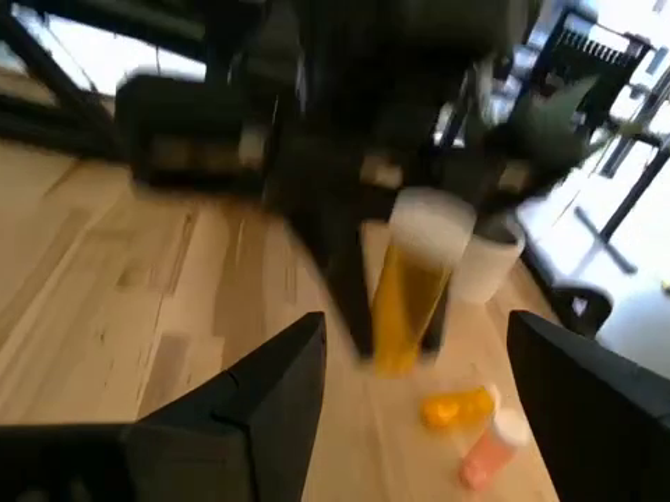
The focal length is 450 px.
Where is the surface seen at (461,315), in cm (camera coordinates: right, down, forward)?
(13.3, 6.8, 46.5)

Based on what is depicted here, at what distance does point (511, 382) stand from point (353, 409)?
0.536 ft

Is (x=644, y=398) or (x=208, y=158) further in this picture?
(x=208, y=158)

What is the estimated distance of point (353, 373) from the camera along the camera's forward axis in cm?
36.5

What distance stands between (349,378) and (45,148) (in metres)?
0.396

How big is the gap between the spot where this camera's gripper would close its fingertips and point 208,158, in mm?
103

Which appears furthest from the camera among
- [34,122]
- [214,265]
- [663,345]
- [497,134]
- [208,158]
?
[663,345]

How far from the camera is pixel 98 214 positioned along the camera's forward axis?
436 mm

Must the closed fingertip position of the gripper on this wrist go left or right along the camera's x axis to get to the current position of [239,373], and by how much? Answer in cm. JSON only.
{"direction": "left", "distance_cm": 3.7}

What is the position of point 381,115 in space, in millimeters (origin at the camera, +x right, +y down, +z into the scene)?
(19, -54, 177)

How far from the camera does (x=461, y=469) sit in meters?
0.315

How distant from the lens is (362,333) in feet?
0.527

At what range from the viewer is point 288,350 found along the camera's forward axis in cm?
8.4

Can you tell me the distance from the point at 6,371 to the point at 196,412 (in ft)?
0.979

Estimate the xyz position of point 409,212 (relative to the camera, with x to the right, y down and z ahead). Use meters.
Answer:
(0.023, -0.012, 0.138)

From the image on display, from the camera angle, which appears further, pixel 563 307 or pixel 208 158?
pixel 563 307

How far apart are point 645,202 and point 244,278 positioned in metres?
4.575

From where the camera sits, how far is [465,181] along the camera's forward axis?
194 millimetres

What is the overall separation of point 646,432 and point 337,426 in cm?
28.8

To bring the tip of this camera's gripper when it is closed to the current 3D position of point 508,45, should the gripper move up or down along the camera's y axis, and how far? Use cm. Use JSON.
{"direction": "up", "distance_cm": 8.9}

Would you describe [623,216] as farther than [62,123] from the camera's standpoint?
Yes

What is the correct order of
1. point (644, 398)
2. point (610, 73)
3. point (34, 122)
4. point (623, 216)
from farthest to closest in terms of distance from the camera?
point (623, 216)
point (610, 73)
point (34, 122)
point (644, 398)

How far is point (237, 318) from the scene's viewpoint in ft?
1.246

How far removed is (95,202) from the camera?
448 millimetres

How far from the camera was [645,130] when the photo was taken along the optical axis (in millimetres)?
2298

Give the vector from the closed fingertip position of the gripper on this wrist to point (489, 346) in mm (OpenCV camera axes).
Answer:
(132, 76, 328)

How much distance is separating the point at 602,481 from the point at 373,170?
0.423ft
